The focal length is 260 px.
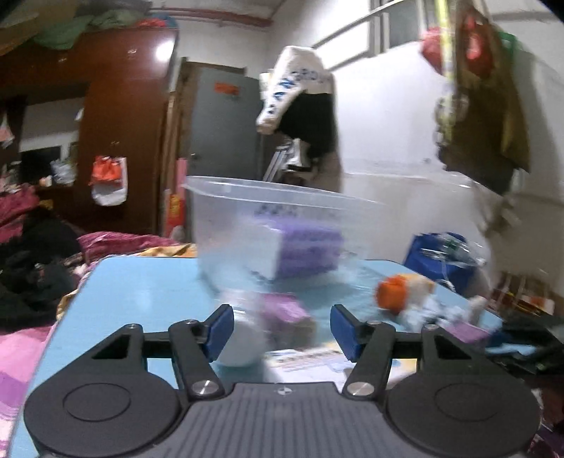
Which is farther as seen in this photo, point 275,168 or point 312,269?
point 275,168

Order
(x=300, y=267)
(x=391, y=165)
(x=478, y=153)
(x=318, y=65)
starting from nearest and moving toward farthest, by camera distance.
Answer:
(x=300, y=267), (x=478, y=153), (x=391, y=165), (x=318, y=65)

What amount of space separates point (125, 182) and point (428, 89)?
230.6 cm

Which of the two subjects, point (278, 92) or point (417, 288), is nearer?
point (417, 288)

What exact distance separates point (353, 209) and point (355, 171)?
1073 millimetres

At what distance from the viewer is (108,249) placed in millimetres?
1017

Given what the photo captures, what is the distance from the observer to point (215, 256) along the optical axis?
29.3 centimetres

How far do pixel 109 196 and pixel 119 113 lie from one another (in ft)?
2.523

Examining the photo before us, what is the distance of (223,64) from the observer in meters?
2.421

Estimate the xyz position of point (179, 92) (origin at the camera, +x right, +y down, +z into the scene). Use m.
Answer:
(-1.124, -1.758, 2.346)

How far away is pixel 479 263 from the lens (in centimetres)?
63.4

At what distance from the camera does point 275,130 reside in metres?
1.302

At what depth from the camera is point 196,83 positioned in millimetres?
2230

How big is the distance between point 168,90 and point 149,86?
0.275 meters

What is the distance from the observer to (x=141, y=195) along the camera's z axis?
210.6 cm

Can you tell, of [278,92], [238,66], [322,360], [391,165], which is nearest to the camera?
[322,360]

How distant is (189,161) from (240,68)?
4.251 feet

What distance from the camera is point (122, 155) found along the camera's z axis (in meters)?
1.923

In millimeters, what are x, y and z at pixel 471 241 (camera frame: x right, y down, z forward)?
(640, -35, 721)

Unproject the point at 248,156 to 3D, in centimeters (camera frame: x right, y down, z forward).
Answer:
(-36.5, -103.6, 273.0)

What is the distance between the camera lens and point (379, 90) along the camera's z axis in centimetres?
106.5

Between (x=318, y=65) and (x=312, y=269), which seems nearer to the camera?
(x=312, y=269)

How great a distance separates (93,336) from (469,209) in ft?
3.262
